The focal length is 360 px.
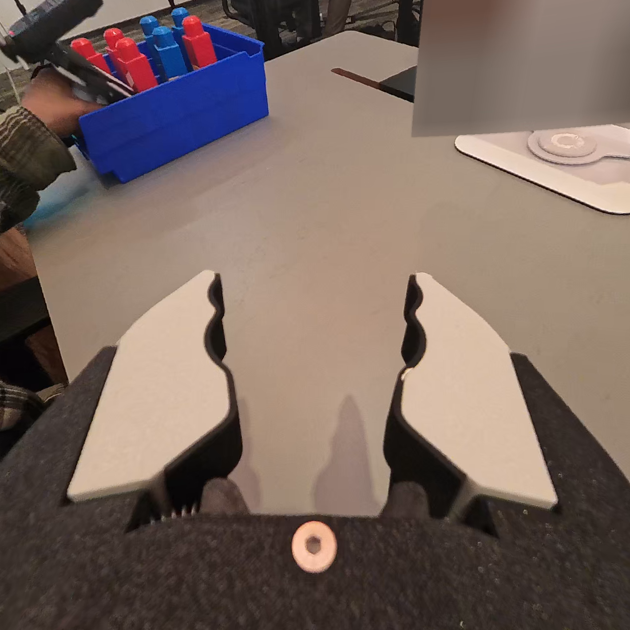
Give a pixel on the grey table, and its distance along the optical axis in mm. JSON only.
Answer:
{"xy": [352, 196], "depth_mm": 434}

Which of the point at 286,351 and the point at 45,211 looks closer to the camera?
the point at 286,351

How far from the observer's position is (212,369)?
8.3cm

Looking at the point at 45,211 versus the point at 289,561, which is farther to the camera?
the point at 45,211

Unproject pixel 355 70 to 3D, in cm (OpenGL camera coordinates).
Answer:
(7.6, 46.6, -65.8)

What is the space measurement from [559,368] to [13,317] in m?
0.59

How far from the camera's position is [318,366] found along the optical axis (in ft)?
1.00

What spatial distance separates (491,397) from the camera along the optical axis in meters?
0.08

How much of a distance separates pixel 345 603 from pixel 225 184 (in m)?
0.50

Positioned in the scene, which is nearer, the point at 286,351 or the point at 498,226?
the point at 286,351

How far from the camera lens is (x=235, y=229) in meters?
0.42

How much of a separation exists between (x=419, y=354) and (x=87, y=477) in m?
0.07

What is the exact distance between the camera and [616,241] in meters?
0.34

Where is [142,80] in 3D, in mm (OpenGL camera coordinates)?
(-278, 380, -561)

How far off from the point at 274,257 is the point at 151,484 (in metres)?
0.34

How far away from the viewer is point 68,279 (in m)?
0.41

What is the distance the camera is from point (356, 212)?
417mm

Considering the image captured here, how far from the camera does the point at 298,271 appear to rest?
14.64 inches
